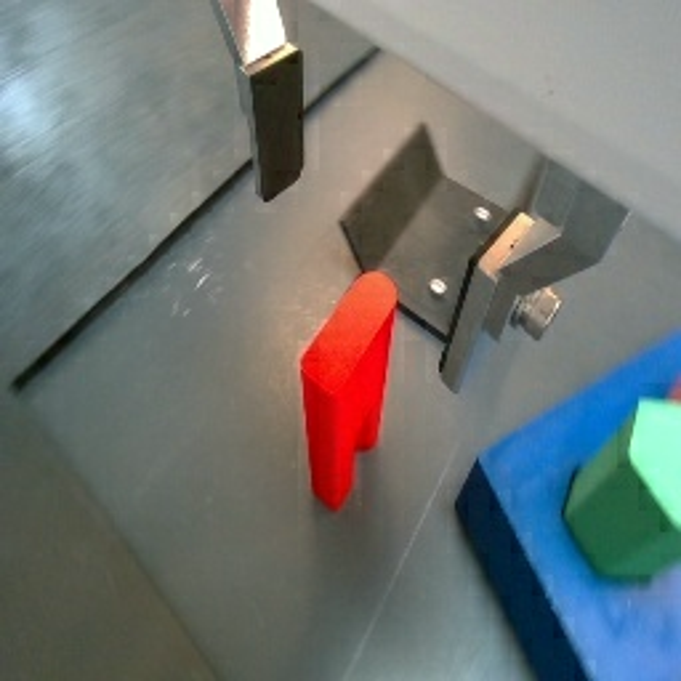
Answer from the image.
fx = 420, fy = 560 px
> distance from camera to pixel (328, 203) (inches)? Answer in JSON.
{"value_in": 14.4}
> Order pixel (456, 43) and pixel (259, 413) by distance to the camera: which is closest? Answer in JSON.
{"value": "pixel (456, 43)"}
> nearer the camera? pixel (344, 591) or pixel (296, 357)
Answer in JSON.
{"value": "pixel (344, 591)"}
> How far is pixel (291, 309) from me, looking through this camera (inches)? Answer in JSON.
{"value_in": 12.3}
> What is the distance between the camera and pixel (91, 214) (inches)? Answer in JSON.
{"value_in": 12.0}
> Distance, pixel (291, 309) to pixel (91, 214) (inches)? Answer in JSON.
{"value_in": 6.1}
